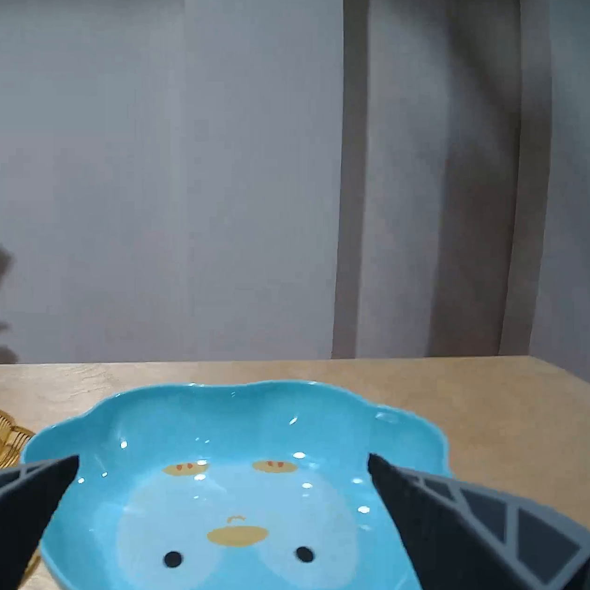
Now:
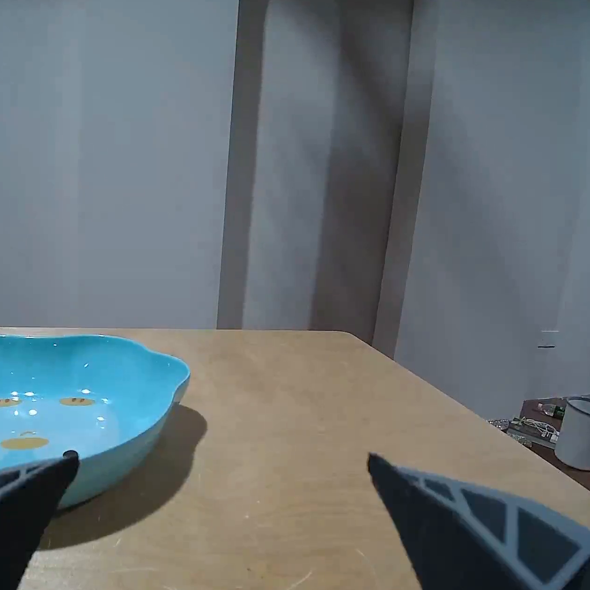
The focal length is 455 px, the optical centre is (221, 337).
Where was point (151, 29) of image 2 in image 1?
[254, 36]
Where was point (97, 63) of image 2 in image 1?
[201, 76]
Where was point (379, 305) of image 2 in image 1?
[506, 315]
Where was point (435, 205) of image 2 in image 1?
[564, 203]
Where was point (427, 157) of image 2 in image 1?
[553, 151]
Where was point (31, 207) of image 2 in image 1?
[137, 228]
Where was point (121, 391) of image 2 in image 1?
[332, 452]
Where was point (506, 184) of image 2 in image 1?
out of view
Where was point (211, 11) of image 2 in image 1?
[315, 13]
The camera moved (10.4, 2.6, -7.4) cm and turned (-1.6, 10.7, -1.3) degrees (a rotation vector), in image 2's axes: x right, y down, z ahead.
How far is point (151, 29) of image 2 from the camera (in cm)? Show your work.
In image 1: (254, 36)
Lens distortion: too large to triangulate
Estimated depth ≈ 136.5 cm
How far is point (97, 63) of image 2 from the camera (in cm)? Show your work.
In image 1: (201, 76)
Lens distortion: too large to triangulate
Estimated depth ≈ 136.1 cm
